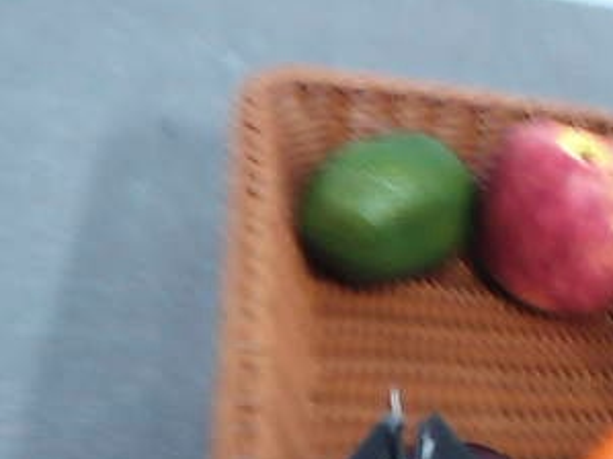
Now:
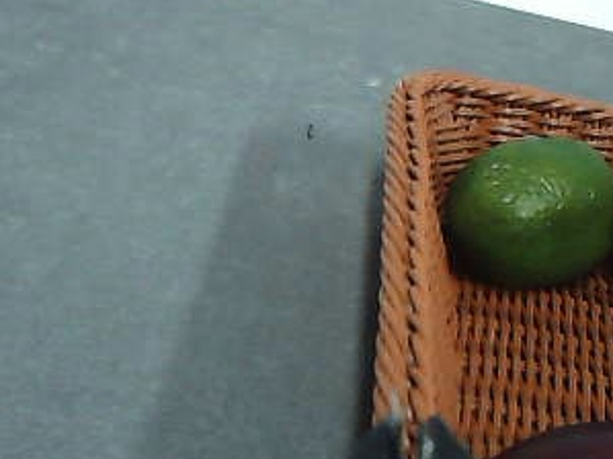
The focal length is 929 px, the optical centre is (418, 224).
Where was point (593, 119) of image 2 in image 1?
[441, 102]
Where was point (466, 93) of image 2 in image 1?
[315, 88]
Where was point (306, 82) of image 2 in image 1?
[163, 71]
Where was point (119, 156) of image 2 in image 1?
out of view
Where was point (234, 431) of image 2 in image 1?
out of view
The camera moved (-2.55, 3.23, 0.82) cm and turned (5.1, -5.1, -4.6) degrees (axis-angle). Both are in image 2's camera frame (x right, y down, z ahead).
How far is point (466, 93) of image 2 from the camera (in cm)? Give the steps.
Match in image 1: (315, 88)
Lens distortion: small
With the camera's turn undone = (315, 88) rotated by (-5.1, 5.1, 4.6) degrees = (406, 168)
Shift in y = 168 - 93 = 75 px
Pixels from centre = 168 - 224 = -56 px
Depth = (focal length × move down - pixels from centre × move ahead) / shift = (929 × 3.23 - (-56) × 0.82) / 75 = (3000.67 - (-45.92)) / 75 = 3046.59 / 75 = 40.6 cm
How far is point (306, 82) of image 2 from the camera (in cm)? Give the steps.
Match in image 1: (163, 71)
Lens distortion: small
With the camera's turn undone = (163, 71) rotated by (-5.1, 5.1, 4.6) degrees = (262, 141)
Shift in y = 141 - 82 = 59 px
Pixels from centre = 141 - 224 = -83 px
Depth = (focal length × move down - pixels from centre × move ahead) / shift = (929 × 3.23 - (-83) × 0.82) / 59 = (3000.67 - (-68.06)) / 59 = 3068.73 / 59 = 52.0 cm
